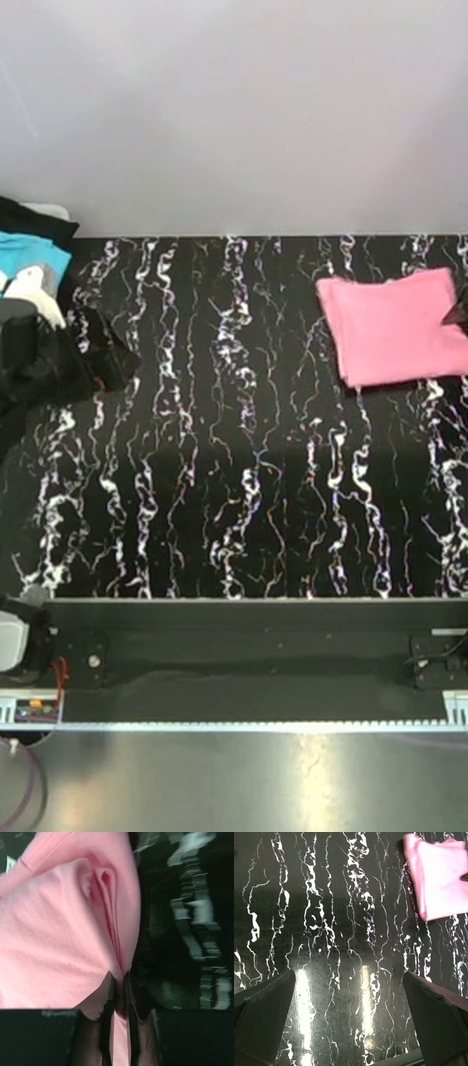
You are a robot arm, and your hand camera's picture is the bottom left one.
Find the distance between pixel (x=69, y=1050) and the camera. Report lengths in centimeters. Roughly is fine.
4
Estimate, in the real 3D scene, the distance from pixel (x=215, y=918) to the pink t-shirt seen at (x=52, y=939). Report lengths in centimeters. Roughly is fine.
11
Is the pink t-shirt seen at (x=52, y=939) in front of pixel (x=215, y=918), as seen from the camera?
No.
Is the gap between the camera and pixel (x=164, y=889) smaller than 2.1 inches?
No.
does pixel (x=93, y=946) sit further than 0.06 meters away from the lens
Yes.
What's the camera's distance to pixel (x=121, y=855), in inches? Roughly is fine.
4
